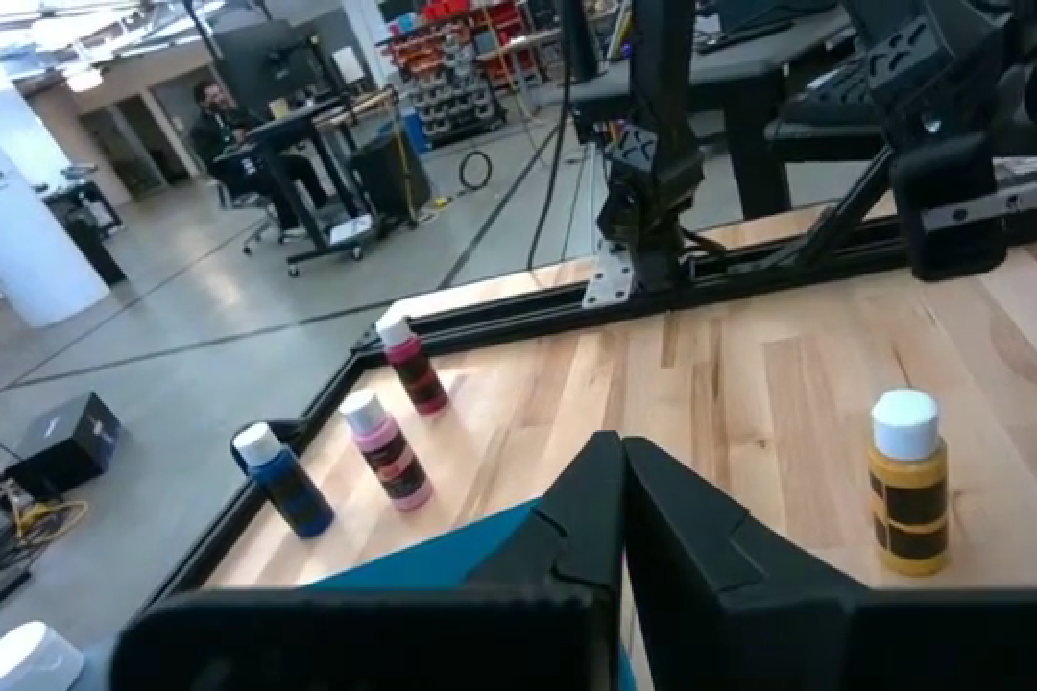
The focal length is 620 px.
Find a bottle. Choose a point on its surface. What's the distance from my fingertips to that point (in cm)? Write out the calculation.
Where the fingertips would meet: pixel (622, 459), depth ≈ 11.0 cm
Bottle: pixel (275, 469), depth ≈ 47.1 cm
Ahead = object depth - fingertip depth = 47.1 - 11.0 = 36.1 cm
Right of the fingertips ≈ -23.0 cm
Down from the fingertips ≈ 7.1 cm
Distance = √(ahead² + right² + down²) = √(36.1² + (-23.0)² + 7.1²) = 43.4 cm
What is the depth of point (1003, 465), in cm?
35.3
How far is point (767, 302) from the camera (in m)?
0.577
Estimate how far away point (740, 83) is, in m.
0.811
